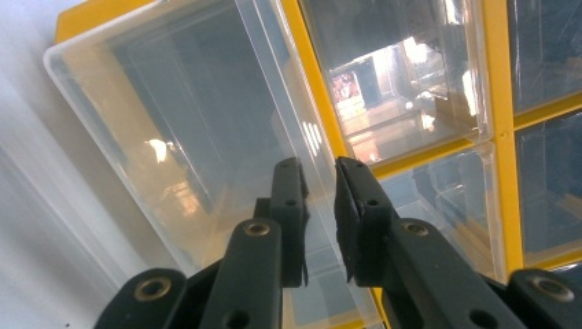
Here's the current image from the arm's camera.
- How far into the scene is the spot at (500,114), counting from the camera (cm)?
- 16.3 cm.
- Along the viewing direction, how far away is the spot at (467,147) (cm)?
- 17.4 cm.
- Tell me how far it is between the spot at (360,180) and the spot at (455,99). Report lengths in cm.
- 11.8 cm.
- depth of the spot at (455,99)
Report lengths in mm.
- 173 mm.
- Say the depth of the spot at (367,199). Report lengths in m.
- 0.081 m.
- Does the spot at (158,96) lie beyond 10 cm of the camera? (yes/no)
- Yes.
